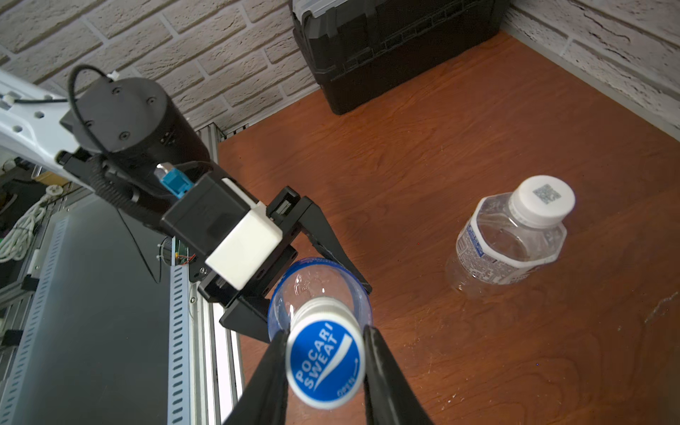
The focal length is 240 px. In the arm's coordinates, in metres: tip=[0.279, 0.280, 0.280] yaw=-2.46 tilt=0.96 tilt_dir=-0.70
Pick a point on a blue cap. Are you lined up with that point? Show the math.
Blue cap: pixel (325, 362)
Spot straight below the gripper: (329, 344)
Gap right in the image ≈ 0.003 m
Gap up in the image ≈ -0.005 m
Image right, in the arm's axes = (cos(yaw), sin(yaw)) = (cos(-2.46), sin(-2.46)) = (-0.777, -0.630)
Image up, in the arm's axes = (-sin(yaw), cos(yaw)) = (0.630, -0.777)
Move = gap right × image right + gap up × image up = 0.003 × (-0.777, -0.630) + (-0.005) × (0.630, -0.777) = (-0.005, 0.002) m
Target = tip + move = (0.279, 0.280) + (-0.005, 0.002) = (0.274, 0.282) m
Distance to move = √((-0.005)² + 0.002²) = 0.005 m
Lined up (within 0.02 m)? 0.005 < 0.02, so yes
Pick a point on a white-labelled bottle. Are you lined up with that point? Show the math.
White-labelled bottle: pixel (510, 241)
Spot straight below the gripper: (329, 344)
Gap right in the image ≈ 0.116 m
Gap up in the image ≈ 0.065 m
Image right, in the arm's axes = (cos(yaw), sin(yaw)) = (cos(-2.46), sin(-2.46)) = (-0.777, -0.630)
Image up, in the arm's axes = (-sin(yaw), cos(yaw)) = (0.630, -0.777)
Move = gap right × image right + gap up × image up = 0.116 × (-0.777, -0.630) + 0.065 × (0.630, -0.777) = (-0.049, -0.124) m
Target = tip + move = (0.279, 0.280) + (-0.049, -0.124) = (0.230, 0.156) m
Distance to move = √((-0.049)² + (-0.124)²) = 0.133 m
Lined up (within 0.02 m)? 0.133 ≥ 0.02, so no
